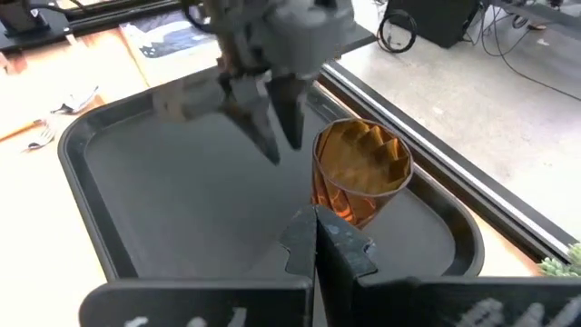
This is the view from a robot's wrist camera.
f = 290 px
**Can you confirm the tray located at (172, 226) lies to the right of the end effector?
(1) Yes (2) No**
2

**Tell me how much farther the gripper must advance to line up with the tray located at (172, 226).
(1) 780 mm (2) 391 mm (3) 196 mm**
3

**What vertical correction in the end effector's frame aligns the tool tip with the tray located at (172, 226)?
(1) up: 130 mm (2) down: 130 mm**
2

